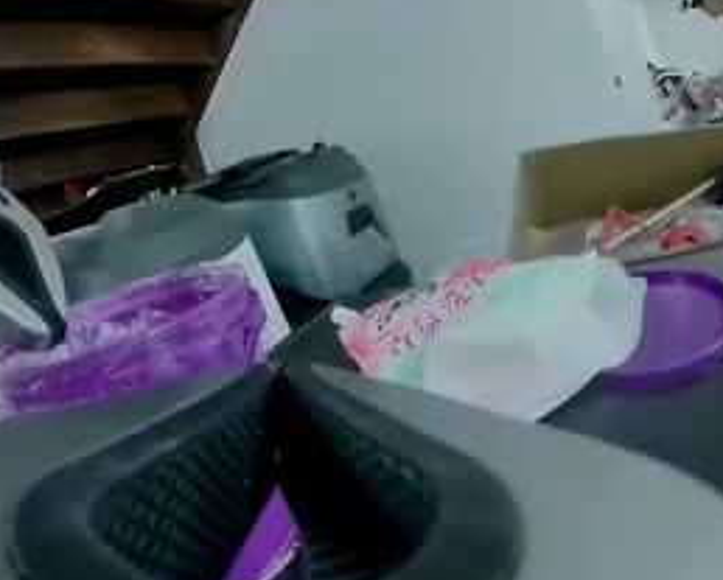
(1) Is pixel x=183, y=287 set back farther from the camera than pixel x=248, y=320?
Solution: Yep.
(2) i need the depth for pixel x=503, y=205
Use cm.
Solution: 139.6 cm.
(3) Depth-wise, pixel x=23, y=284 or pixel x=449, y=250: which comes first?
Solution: Pixel x=23, y=284.
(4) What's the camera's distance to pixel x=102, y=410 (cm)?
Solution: 7.5 cm.
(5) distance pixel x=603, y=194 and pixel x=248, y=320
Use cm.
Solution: 86.9 cm.
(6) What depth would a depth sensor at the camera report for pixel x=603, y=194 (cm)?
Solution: 84.4 cm.
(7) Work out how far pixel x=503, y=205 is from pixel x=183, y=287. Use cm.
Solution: 127.8 cm.
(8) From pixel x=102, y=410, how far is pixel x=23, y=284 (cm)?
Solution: 20.9 cm.
